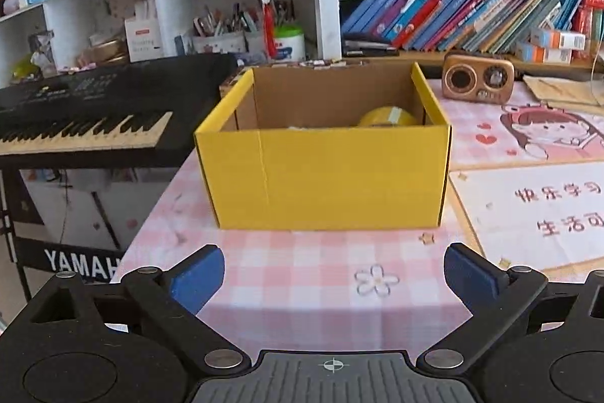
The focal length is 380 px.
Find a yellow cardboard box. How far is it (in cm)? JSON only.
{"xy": [323, 173], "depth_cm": 34.7}
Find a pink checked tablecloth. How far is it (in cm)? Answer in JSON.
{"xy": [294, 278], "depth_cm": 33.2}
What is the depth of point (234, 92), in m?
0.44
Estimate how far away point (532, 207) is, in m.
0.40
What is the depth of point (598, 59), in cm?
77.3
